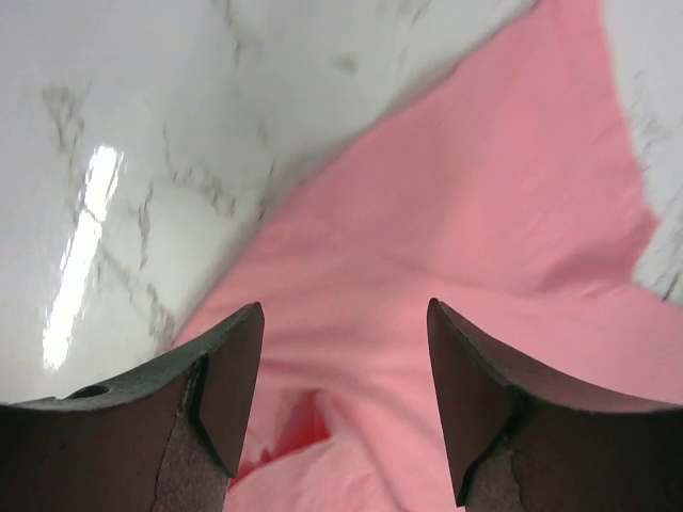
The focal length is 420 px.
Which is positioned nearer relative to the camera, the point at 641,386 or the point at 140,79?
the point at 140,79

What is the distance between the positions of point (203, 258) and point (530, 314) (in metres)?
0.206

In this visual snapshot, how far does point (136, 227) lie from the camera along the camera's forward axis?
175 mm

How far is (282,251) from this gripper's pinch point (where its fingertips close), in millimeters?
63

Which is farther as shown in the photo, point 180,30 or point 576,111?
point 576,111

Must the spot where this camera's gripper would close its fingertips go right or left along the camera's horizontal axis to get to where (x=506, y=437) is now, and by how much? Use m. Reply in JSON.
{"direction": "right", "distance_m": 0.030}

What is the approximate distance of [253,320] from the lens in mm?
131

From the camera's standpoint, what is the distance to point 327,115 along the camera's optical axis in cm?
18.7

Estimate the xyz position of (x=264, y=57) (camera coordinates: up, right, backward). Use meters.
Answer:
(0.082, -0.034, -0.170)

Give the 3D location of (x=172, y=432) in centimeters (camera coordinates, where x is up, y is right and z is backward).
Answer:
(-3.1, -3.1, -7.3)

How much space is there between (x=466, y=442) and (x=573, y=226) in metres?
0.205

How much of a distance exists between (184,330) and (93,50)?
0.120 metres

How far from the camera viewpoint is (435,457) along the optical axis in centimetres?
28.5

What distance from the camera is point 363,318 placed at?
22.8 cm

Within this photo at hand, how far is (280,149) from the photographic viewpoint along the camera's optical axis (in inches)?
7.28

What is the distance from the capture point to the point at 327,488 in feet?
0.852

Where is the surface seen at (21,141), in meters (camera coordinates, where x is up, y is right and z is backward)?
(0.043, -0.120, -0.152)

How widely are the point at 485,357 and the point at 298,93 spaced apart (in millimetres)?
138

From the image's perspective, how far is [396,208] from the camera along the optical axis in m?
0.213

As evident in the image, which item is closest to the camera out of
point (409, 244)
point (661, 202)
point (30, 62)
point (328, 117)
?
point (30, 62)

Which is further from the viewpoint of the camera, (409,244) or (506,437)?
(409,244)

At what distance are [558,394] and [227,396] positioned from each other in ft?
0.249

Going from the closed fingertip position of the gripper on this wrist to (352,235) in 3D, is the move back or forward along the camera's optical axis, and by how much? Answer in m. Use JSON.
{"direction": "forward", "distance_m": 0.061}

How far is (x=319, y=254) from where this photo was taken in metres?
0.207

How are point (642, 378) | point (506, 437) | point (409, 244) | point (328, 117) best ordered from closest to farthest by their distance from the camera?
point (506, 437) → point (328, 117) → point (409, 244) → point (642, 378)

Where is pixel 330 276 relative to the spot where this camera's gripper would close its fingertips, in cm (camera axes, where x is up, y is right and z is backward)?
(0.9, -0.7, -6.4)
